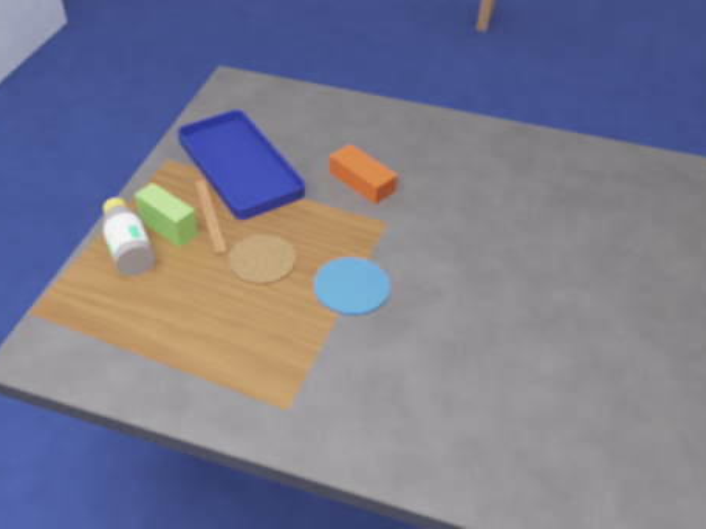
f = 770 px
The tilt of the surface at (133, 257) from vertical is 1°.
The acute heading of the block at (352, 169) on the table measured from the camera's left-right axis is 46°.
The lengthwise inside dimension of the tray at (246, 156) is 21.3 cm.
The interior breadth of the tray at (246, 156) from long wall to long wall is 10.4 cm.
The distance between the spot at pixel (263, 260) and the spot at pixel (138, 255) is 16.1 cm.
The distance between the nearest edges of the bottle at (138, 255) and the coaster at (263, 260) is 9.5 cm.
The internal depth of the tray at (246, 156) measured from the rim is 1.7 cm.
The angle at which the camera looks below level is 46°.
